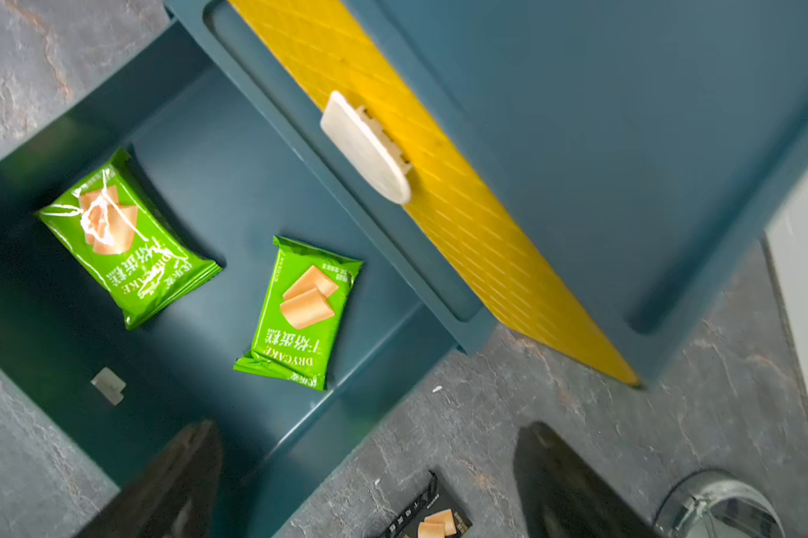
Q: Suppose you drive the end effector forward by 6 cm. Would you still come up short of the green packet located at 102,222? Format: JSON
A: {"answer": true}
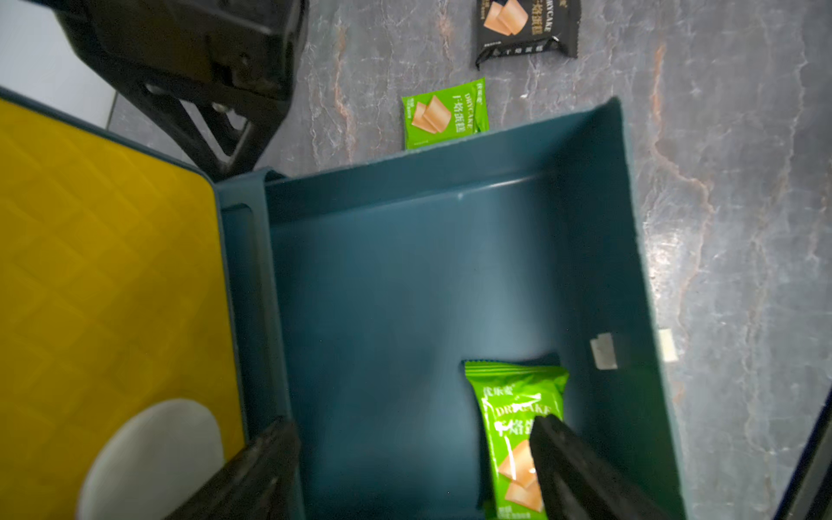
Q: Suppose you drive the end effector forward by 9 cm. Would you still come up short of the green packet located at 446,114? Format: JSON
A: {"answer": true}
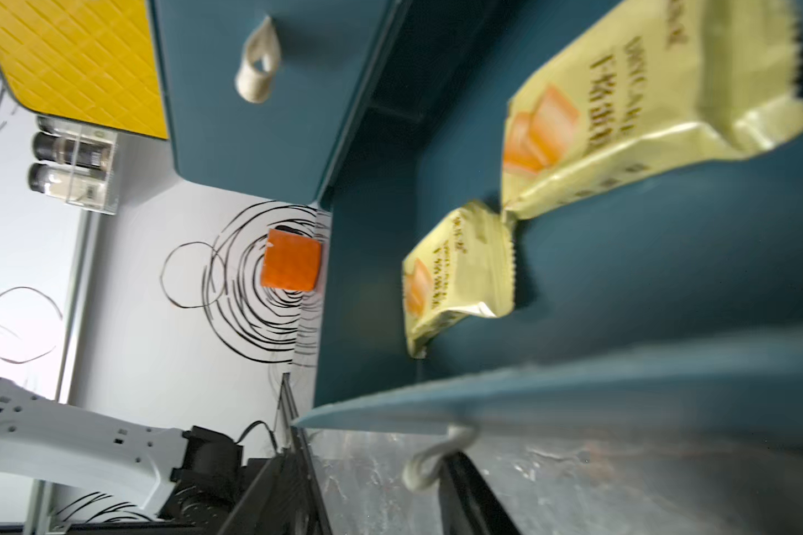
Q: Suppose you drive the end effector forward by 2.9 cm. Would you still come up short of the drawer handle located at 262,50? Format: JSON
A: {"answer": true}
